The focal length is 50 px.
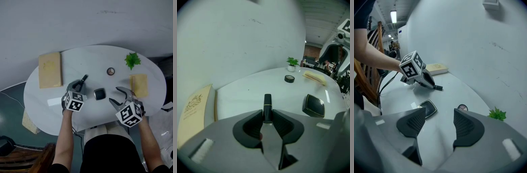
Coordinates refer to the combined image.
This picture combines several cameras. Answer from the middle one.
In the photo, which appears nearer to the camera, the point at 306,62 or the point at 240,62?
the point at 240,62

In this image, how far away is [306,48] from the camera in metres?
3.476

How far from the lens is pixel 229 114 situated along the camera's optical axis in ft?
0.382

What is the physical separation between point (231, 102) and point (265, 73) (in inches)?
9.56

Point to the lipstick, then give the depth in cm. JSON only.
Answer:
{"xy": [268, 103], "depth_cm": 12.9}

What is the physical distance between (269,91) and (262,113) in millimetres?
90

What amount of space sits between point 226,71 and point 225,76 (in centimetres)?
2.4

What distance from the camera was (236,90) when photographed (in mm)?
196

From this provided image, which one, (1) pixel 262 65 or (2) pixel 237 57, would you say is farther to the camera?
(1) pixel 262 65

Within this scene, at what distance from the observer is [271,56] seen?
1.173 feet

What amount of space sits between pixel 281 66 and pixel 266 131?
0.557m

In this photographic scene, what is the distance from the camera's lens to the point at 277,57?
408 mm

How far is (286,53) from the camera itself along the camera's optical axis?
48.7 cm

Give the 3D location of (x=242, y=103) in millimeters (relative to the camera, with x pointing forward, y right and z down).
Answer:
(145, -62, 52)

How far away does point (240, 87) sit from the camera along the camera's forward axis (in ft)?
0.692

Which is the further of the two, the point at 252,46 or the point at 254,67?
the point at 254,67

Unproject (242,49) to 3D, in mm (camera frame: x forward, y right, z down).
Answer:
(209, -108, -178)

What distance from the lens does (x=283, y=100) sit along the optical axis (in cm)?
14.5
